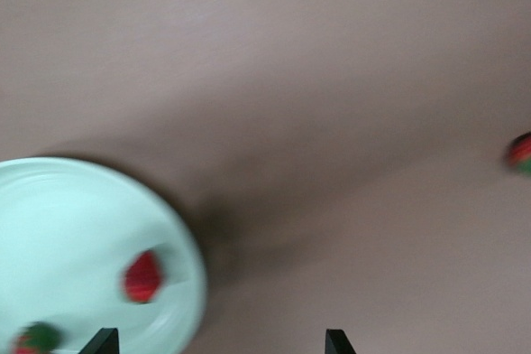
From the TCP, which is closer: the red strawberry at (x=143, y=277) or the plate at (x=50, y=231)? Reply in plain English. Answer: Relative to the fingertips, the closer of the red strawberry at (x=143, y=277) and the plate at (x=50, y=231) is the red strawberry.
